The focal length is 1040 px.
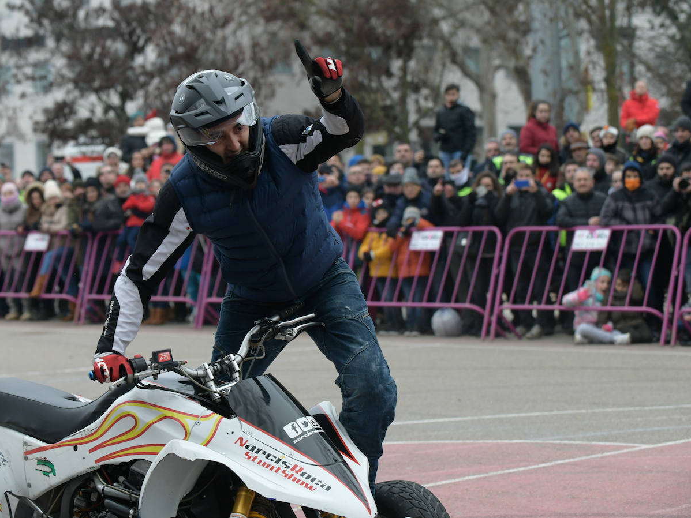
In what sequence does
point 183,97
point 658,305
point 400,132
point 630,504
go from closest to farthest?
1. point 183,97
2. point 630,504
3. point 658,305
4. point 400,132

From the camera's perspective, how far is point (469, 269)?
12648mm

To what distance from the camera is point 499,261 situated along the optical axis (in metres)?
12.7

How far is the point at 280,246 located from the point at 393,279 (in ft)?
29.4

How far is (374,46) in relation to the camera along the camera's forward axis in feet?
82.6

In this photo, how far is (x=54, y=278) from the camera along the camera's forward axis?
16.1m

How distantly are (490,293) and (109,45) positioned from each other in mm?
19258

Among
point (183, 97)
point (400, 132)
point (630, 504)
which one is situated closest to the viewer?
point (183, 97)

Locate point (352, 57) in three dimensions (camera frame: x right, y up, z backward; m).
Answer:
(0.17, 4.94, -25.40)

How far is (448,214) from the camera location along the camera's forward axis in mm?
12918

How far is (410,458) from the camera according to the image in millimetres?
6542

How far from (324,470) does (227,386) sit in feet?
1.69

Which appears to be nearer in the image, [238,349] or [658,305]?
[238,349]

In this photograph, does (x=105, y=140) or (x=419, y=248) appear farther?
(x=105, y=140)

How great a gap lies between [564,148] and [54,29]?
64.8 ft

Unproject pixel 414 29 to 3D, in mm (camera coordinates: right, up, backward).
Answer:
(1629, 5457, -24651)

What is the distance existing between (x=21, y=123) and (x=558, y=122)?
29.6 metres

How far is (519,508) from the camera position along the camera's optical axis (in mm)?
5334

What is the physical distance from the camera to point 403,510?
13.0ft

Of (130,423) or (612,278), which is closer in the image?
(130,423)

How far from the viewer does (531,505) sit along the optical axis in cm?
538

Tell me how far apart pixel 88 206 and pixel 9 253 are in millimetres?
1722

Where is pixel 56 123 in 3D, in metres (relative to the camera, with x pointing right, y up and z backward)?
(-8.08, 3.80, -28.90)
